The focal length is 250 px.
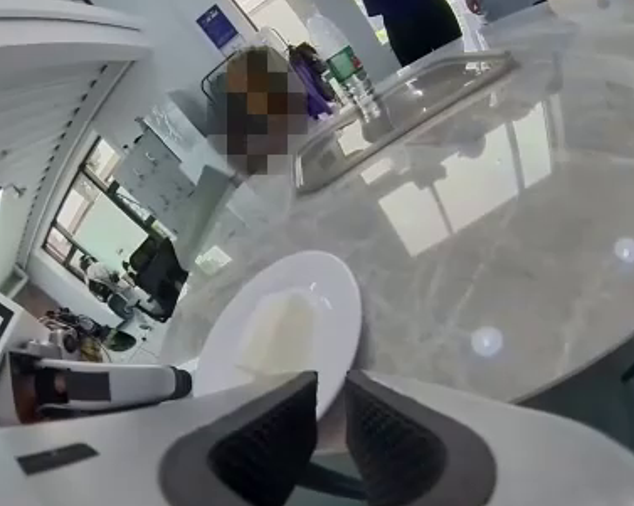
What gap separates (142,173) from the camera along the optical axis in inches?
106.99

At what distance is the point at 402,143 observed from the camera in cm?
26.6

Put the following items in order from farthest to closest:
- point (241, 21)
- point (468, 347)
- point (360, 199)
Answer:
point (241, 21), point (360, 199), point (468, 347)

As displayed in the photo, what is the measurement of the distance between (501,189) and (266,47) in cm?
294.1

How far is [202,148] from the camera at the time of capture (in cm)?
258.4

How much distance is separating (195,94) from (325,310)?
11.174ft

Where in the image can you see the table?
[559, 162]

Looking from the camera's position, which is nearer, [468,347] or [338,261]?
[468,347]

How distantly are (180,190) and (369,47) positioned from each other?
258.8 centimetres

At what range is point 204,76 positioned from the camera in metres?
2.460

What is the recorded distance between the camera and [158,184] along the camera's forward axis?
110.75 inches

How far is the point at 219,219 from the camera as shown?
56.0cm

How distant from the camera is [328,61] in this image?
43.2cm

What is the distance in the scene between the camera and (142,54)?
7.185 ft

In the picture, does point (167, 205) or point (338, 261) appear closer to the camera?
point (338, 261)

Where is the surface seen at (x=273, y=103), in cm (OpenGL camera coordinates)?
(-48.6, 163.0, -250.8)

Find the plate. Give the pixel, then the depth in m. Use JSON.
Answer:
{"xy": [327, 291], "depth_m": 0.160}

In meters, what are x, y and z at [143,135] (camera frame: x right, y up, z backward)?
(-2.012, 1.346, -2.460)

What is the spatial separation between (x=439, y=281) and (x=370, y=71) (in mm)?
1845
